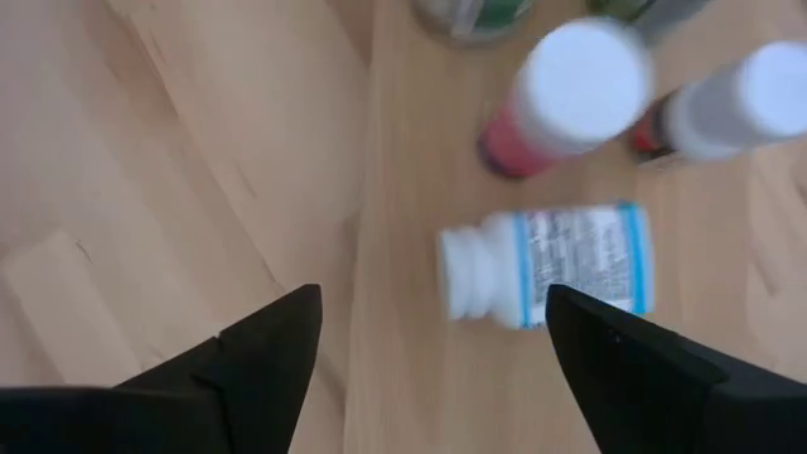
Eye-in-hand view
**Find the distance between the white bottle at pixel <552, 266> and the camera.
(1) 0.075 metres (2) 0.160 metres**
2

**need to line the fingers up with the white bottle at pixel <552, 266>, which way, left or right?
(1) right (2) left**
1

